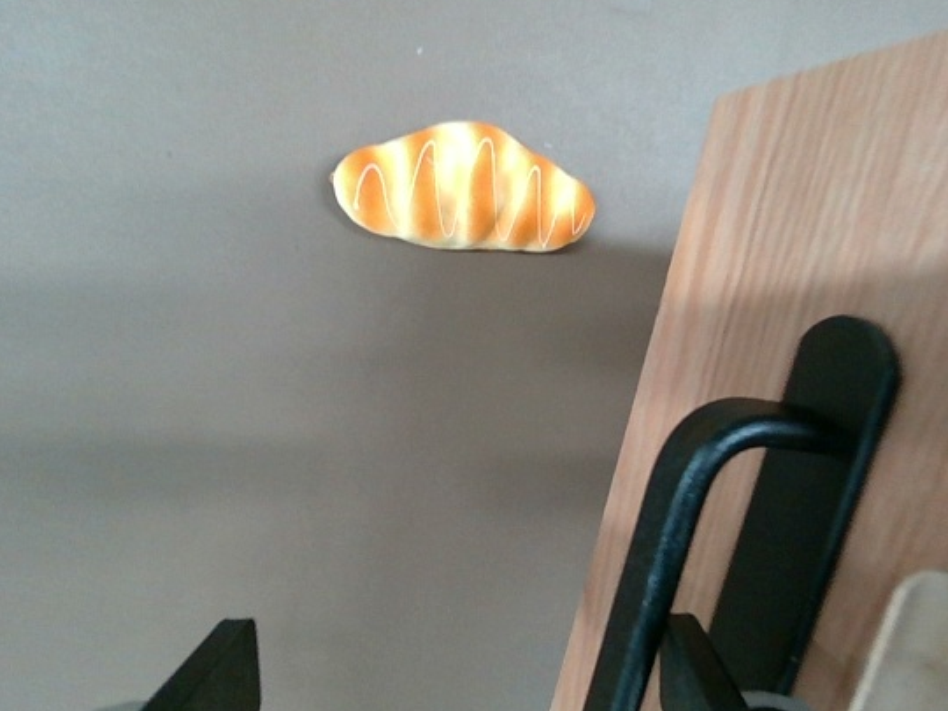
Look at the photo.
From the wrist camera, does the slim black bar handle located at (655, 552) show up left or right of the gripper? Right.
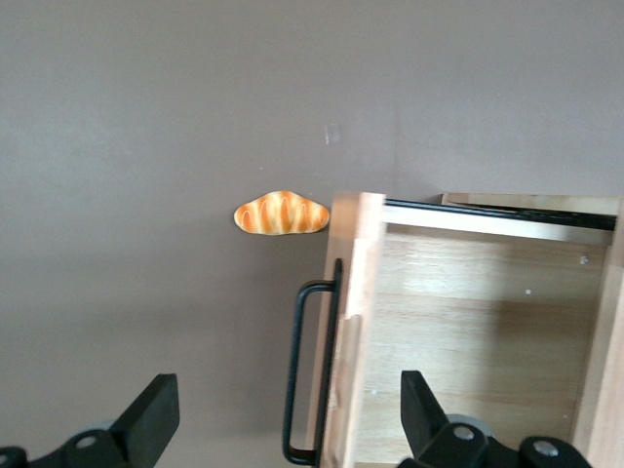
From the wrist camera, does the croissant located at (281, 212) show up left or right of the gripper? Left.
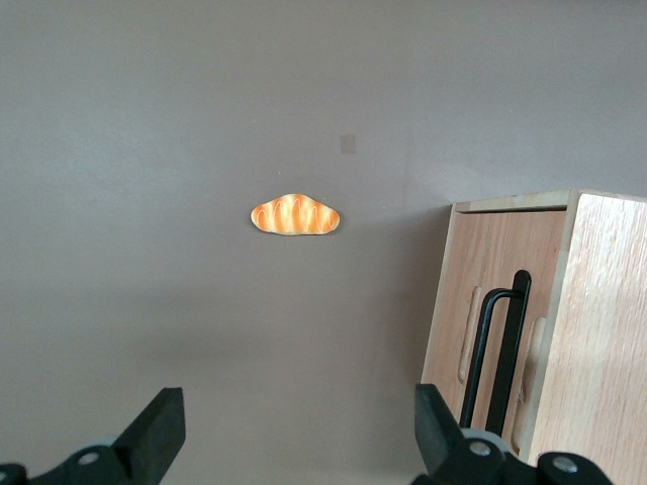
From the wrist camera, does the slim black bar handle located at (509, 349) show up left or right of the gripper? Right.
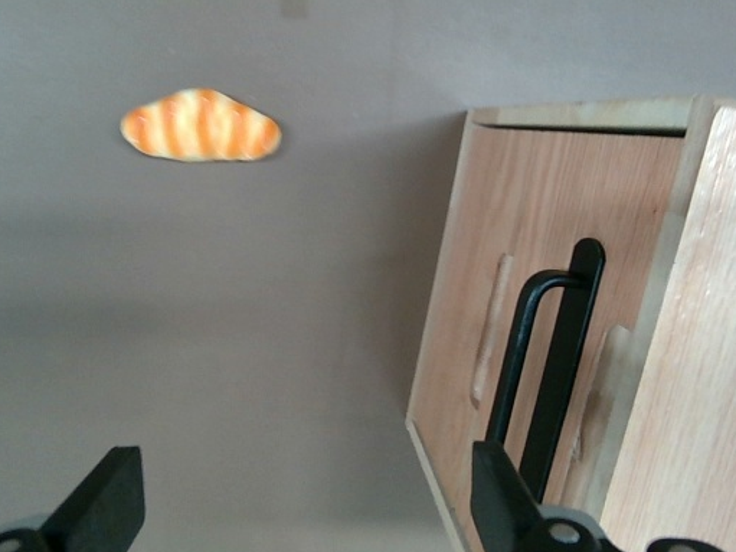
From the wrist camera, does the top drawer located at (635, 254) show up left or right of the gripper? Right.
